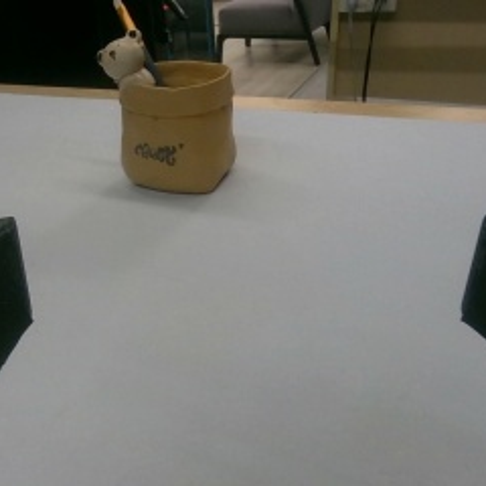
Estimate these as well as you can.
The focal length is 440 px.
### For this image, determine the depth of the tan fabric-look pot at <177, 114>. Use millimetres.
282 mm

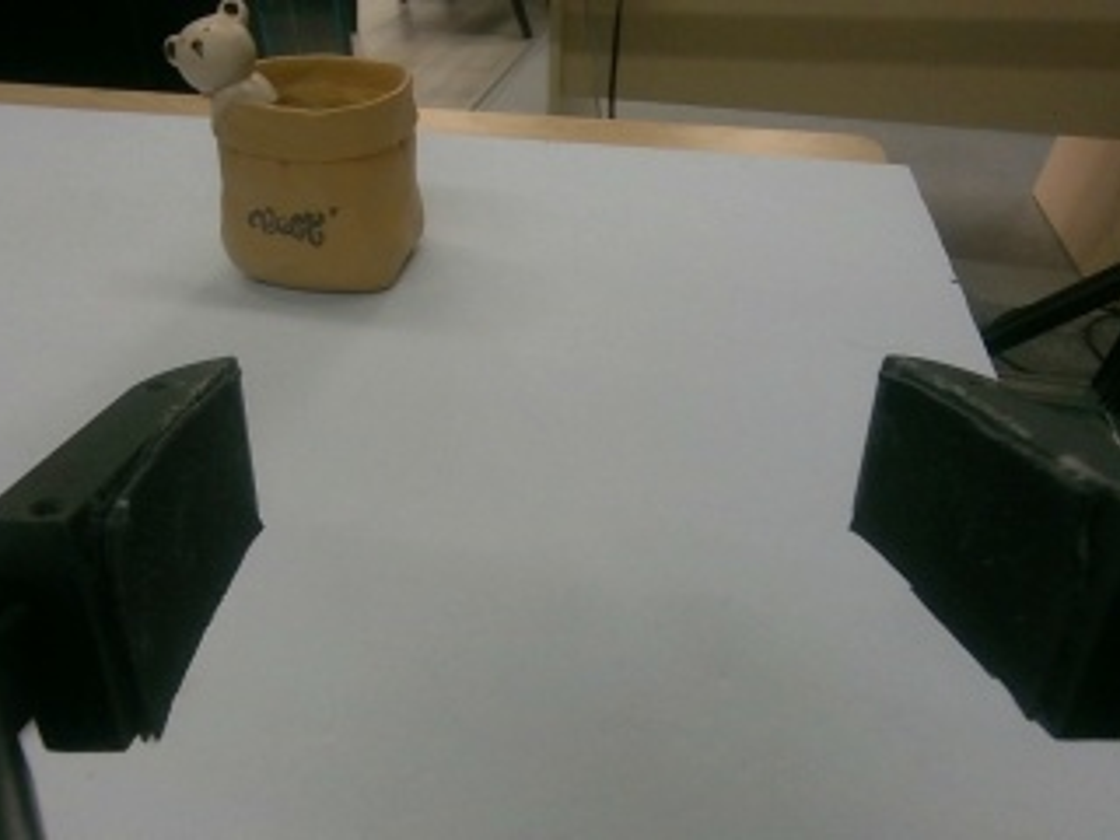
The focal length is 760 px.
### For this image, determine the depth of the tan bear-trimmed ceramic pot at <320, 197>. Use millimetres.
288 mm

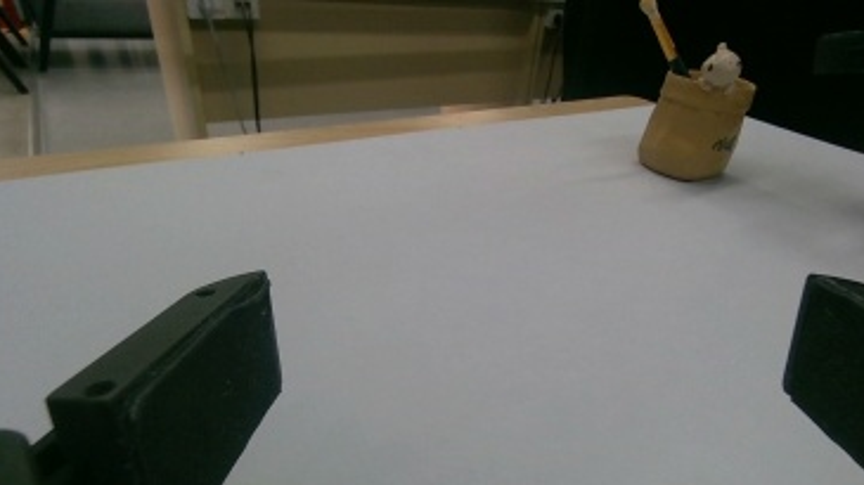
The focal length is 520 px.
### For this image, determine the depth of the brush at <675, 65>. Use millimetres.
412 mm

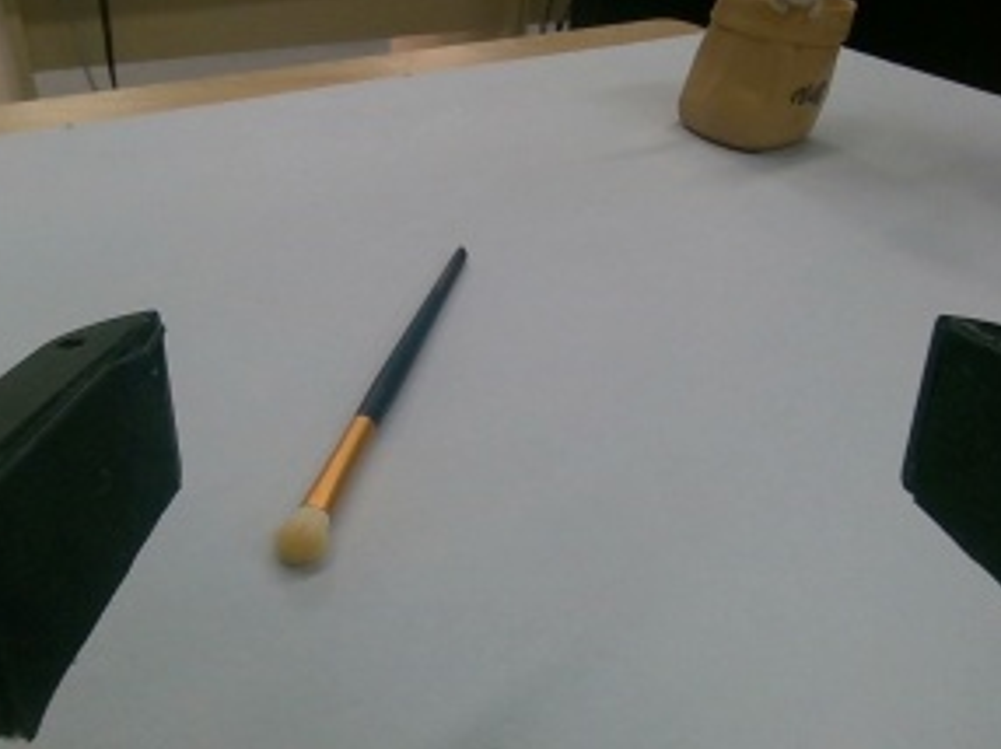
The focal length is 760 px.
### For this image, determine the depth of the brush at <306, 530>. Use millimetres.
177 mm

